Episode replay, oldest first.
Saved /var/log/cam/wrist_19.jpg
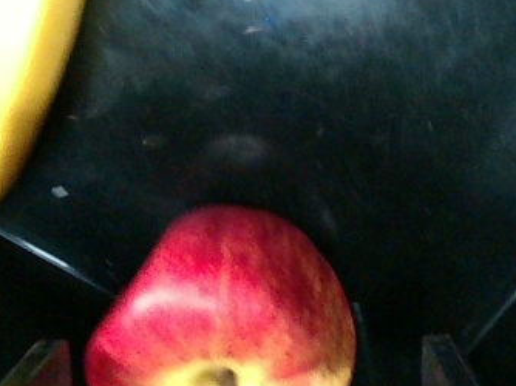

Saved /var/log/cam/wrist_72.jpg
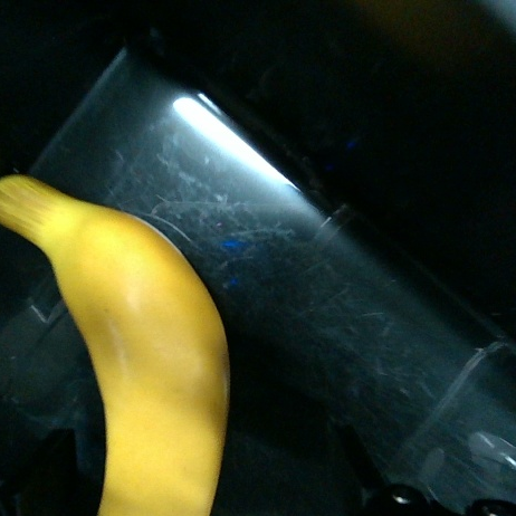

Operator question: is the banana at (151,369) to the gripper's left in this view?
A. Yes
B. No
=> A
